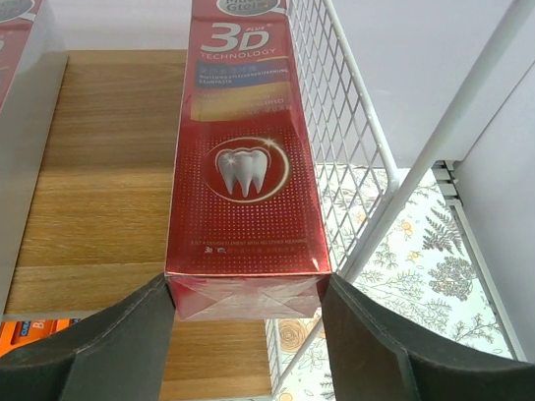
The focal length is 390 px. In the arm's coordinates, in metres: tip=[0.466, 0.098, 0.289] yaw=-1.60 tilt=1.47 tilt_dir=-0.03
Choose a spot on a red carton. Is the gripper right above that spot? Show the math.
Red carton: at (247, 257)
Where the gripper would land: (247, 282)
Error right in the picture ≈ -0.001 m
Error up in the picture ≈ -0.002 m
Picture right, in the arm's axes = (cos(yaw), sin(yaw)) = (cos(-1.60), sin(-1.60)) = (-0.029, -1.000)
Picture up, in the arm's axes = (-sin(yaw), cos(yaw)) = (1.000, -0.029)
Move = error right * picture right + error up * picture up = -0.001 * (-0.029, -1.000) + (-0.002) * (1.000, -0.029) = (-0.002, 0.001) m
Target = tip + move = (0.466, 0.098) + (-0.002, 0.001) = (0.464, 0.099) m
Distance to move = sqrt((-0.002)^2 + 0.001^2) = 0.002 m
Lined up (within 0.02 m)? 0.002 < 0.02, so yes
